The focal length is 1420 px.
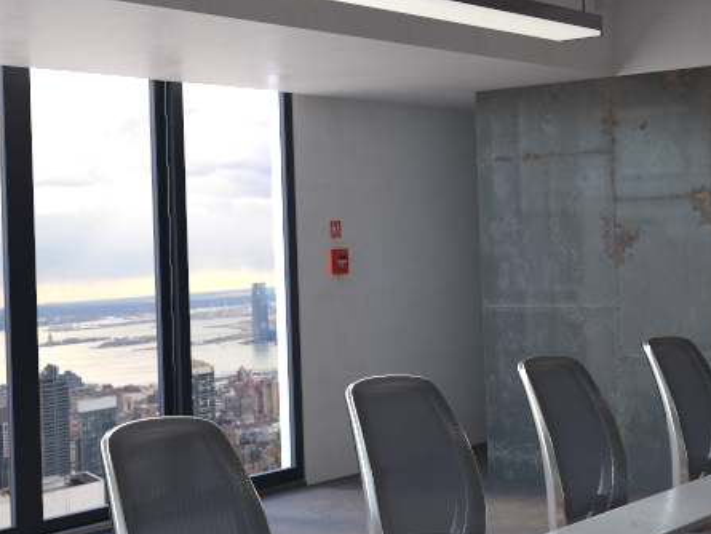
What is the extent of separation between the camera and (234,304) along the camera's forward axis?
346 inches

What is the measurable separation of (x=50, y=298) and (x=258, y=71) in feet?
5.57

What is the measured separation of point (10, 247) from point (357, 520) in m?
2.49

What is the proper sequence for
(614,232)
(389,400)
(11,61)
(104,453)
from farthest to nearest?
(614,232) > (11,61) > (389,400) > (104,453)

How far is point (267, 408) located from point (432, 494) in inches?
193

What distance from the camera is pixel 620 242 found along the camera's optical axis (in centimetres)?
885

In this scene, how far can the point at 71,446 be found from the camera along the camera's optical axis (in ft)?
25.5

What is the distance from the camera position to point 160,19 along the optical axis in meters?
5.91

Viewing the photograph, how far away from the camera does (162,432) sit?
337cm

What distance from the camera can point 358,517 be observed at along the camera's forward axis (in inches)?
323

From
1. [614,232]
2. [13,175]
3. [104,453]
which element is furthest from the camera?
[614,232]

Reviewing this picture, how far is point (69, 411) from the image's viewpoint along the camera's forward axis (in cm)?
776

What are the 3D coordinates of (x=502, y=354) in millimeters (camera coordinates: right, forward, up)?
(951, 9373, -565)

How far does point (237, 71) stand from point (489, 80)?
1.80 metres

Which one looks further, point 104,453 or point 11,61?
point 11,61

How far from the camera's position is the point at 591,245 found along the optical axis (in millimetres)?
8966

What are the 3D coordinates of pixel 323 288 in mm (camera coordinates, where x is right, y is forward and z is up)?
(-217, 9480, -143)

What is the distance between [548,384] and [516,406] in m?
4.59

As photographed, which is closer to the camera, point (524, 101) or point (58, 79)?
point (58, 79)

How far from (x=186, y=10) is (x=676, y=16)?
3.90 m

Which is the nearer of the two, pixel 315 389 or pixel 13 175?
pixel 13 175

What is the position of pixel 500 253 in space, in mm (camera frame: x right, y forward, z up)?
(941, 9350, 91)

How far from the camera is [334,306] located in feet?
31.4
